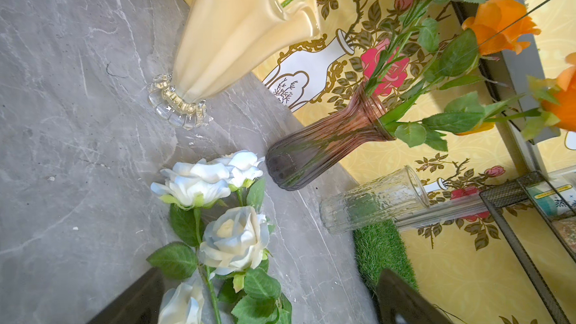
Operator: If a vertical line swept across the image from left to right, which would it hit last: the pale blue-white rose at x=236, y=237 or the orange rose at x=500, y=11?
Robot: the orange rose
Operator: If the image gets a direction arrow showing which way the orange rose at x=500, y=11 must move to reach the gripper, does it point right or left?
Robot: left
